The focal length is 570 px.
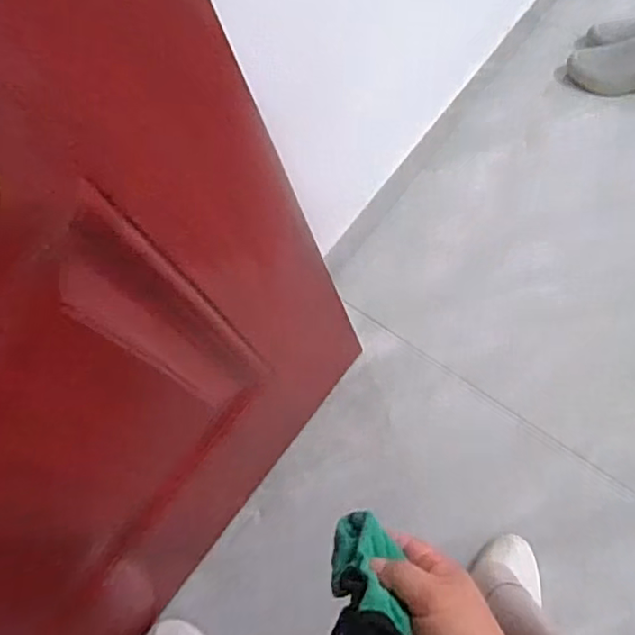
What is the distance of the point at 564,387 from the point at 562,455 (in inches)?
4.02

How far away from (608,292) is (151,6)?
0.849m

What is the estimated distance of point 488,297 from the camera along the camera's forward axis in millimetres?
942

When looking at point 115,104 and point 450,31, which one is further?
point 450,31

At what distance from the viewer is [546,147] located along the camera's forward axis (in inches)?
39.81

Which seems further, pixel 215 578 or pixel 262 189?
pixel 215 578

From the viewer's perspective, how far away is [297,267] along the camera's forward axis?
61.4 centimetres

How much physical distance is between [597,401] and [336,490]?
1.359ft

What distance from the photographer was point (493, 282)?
0.951 m

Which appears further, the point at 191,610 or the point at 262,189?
the point at 191,610

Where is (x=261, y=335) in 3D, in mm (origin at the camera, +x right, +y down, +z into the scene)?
(-54, 13, 642)

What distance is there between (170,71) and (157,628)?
0.749 m

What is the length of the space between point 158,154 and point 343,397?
60.9cm

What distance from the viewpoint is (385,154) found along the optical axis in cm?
110.9

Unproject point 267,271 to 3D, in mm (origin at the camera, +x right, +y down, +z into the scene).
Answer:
(-46, -49, 579)

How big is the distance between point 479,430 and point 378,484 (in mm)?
168

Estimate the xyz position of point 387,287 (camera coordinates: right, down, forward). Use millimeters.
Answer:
(122, -55, 975)

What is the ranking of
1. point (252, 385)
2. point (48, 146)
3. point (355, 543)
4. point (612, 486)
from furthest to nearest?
point (612, 486) > point (252, 385) > point (355, 543) > point (48, 146)

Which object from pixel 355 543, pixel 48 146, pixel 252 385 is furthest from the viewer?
pixel 252 385

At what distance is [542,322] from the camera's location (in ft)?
3.015

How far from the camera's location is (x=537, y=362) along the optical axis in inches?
35.33

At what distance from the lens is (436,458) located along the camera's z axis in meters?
0.894

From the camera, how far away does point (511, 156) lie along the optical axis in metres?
1.015
